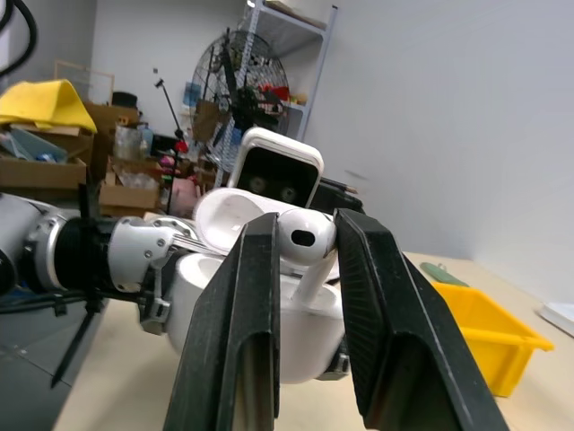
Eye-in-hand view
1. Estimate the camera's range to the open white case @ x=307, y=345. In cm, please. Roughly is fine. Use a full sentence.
The open white case @ x=307, y=345 lies at roughly 11 centimeters from the camera.
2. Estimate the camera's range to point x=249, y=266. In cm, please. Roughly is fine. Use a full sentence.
Point x=249, y=266 lies at roughly 7 centimeters from the camera.
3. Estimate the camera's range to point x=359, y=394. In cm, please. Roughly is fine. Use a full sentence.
Point x=359, y=394 lies at roughly 7 centimeters from the camera.
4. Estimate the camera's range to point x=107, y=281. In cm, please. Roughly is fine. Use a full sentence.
Point x=107, y=281 lies at roughly 26 centimeters from the camera.
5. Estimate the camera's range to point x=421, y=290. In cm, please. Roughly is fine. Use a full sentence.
Point x=421, y=290 lies at roughly 6 centimeters from the camera.
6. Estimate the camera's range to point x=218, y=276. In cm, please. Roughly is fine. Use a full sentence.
Point x=218, y=276 lies at roughly 7 centimeters from the camera.
